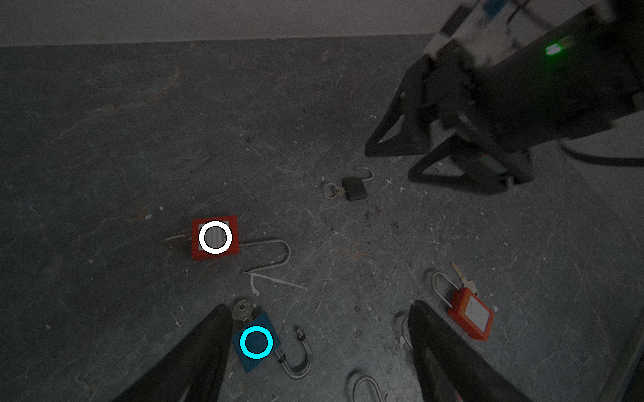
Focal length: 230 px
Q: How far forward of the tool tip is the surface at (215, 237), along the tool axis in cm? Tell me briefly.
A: 13.4 cm.
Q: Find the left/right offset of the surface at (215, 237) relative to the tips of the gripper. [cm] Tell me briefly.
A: Close to 11.1 cm to the left.
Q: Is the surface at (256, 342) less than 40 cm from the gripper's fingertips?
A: Yes
